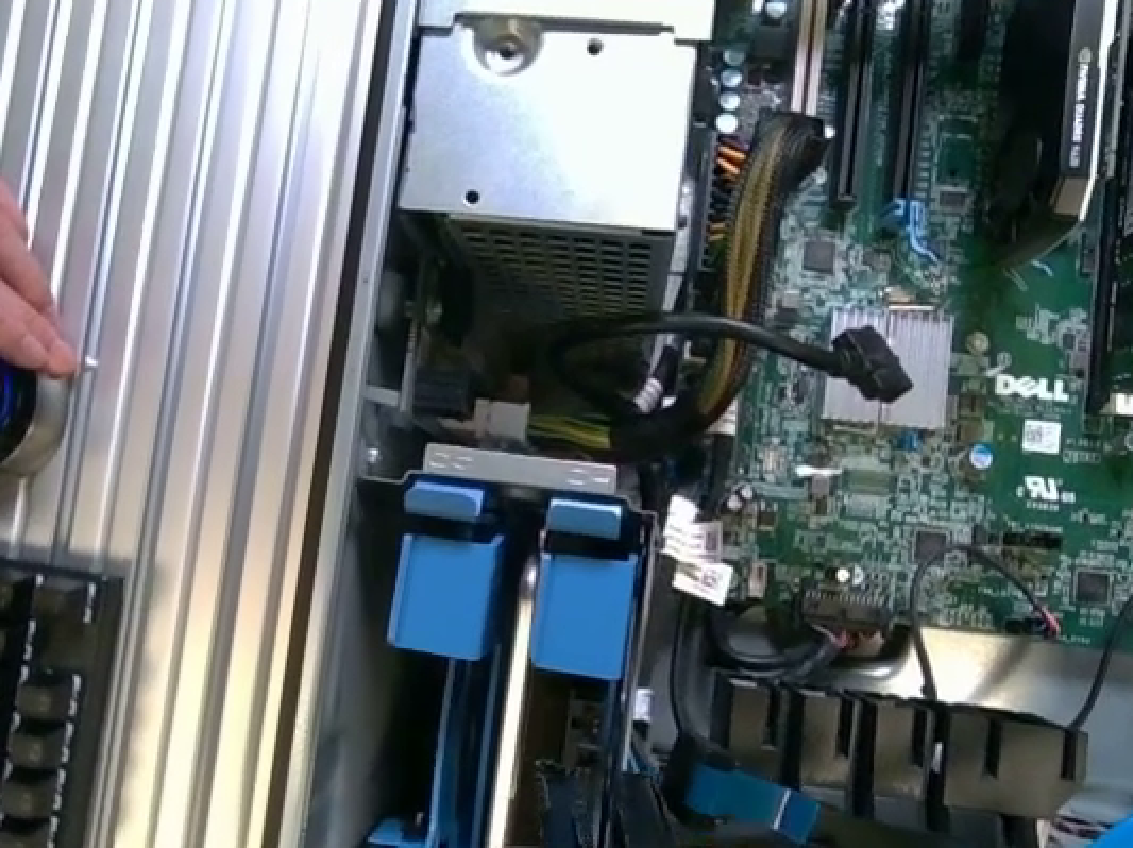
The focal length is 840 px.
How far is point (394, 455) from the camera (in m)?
0.210
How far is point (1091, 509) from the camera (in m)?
0.308
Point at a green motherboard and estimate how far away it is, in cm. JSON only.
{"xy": [1002, 462], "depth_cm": 31.2}
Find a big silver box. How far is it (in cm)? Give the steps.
Location: (553, 90)
Edge pixels: (413, 116), (685, 146)
Size in pixels = √((685 − 413)² + (146 − 116)²) = 274 px
Real size ≈ 6.2 cm
Distance from the camera = focal length × real size ÷ size in pixels = 840 × 6.2 ÷ 274 = 19.0 cm
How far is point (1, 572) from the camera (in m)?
0.341
